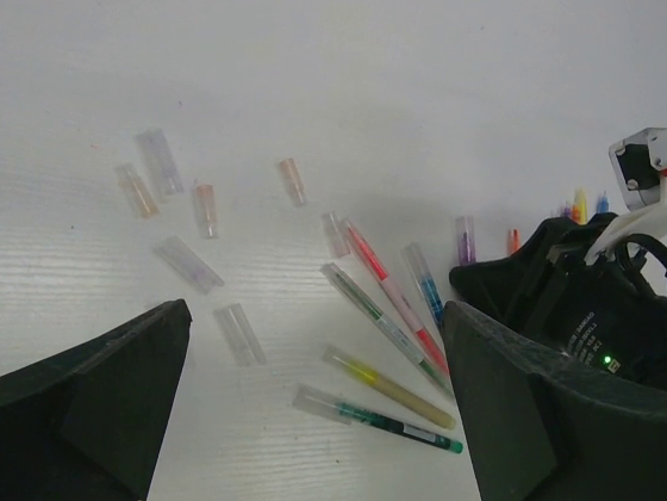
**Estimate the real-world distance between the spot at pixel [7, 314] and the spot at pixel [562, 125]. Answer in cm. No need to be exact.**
48 cm

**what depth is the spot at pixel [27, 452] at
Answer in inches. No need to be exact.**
3 in

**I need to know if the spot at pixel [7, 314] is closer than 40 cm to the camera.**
yes

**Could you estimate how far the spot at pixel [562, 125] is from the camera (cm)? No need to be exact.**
46 cm

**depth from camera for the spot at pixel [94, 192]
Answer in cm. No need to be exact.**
27 cm

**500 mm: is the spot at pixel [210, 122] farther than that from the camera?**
no

